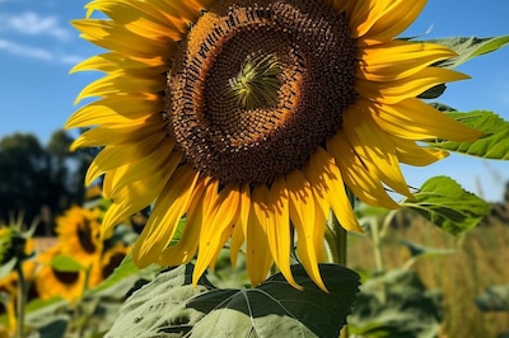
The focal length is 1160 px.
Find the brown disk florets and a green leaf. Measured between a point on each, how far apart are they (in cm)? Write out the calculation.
Brown disk florets: pixel (260, 84), depth ≈ 84.9 cm
Green leaf: pixel (495, 139), depth ≈ 80.0 cm
Difference across the image ≈ 16.7 cm
Depth difference = 84.9 − 80.0 = 4.9 cm
Distance = √(difference across the image² + depth difference²) = √(16.7² + 4.9²) = 17.4 cm
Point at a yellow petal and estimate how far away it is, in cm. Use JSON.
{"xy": [307, 228], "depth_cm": 77.7}
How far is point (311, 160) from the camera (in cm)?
81.8
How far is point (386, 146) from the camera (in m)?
0.77
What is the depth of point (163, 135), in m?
0.87
